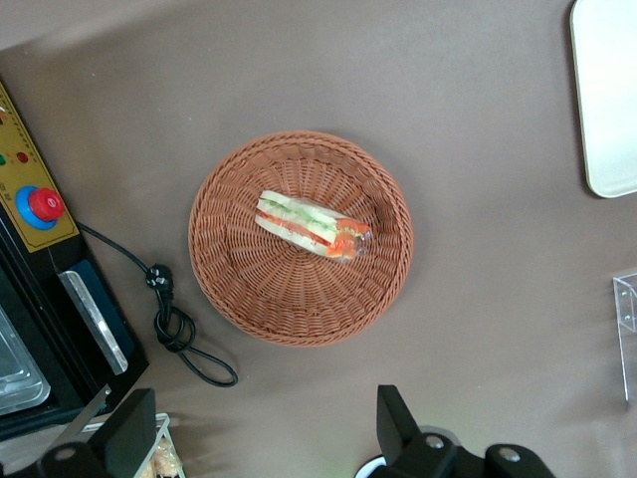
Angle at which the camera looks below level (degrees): 75
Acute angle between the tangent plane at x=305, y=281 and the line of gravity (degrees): 89
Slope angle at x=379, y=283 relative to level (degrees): 56
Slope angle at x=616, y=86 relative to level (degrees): 0
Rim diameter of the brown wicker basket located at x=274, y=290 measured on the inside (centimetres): 27.1
